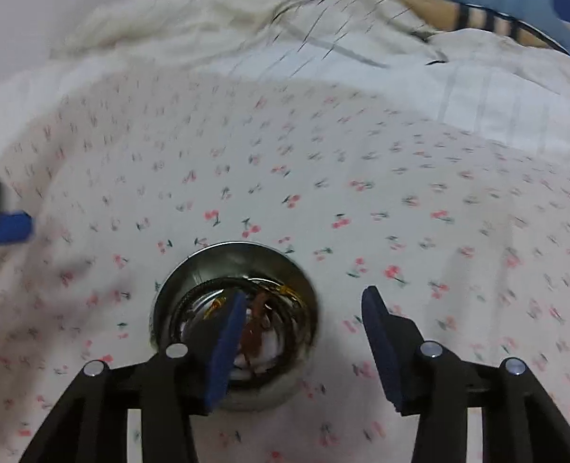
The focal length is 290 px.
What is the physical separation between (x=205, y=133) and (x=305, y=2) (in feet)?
1.488

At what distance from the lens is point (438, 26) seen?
1.694 feet

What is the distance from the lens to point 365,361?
0.170 metres

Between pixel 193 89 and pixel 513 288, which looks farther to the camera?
pixel 193 89

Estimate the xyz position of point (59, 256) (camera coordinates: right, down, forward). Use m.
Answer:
(-0.222, 0.026, 0.222)

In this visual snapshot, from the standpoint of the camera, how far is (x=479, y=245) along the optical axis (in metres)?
0.202

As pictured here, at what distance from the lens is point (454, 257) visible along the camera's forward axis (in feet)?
0.666

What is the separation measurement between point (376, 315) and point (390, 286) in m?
0.111

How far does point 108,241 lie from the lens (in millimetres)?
226

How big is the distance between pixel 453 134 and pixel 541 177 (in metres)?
0.125

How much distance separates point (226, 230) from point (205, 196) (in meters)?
0.046

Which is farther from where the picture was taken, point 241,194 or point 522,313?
point 241,194

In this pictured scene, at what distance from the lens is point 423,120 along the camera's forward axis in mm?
319

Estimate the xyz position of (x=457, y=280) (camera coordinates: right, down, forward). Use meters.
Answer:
(0.129, 0.038, 0.190)

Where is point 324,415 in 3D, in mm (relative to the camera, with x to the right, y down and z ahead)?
(22, 111, 150)

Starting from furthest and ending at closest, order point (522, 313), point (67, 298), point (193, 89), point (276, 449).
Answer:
point (193, 89) > point (67, 298) > point (522, 313) > point (276, 449)

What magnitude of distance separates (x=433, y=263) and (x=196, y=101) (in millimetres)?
376

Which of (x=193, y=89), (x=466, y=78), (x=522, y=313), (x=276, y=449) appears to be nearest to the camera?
(x=276, y=449)

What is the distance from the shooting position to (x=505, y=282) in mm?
178

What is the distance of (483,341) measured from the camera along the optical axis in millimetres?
156

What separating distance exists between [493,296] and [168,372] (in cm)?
21.5

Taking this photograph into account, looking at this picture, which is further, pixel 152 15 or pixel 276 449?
pixel 152 15

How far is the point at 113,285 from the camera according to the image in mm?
205
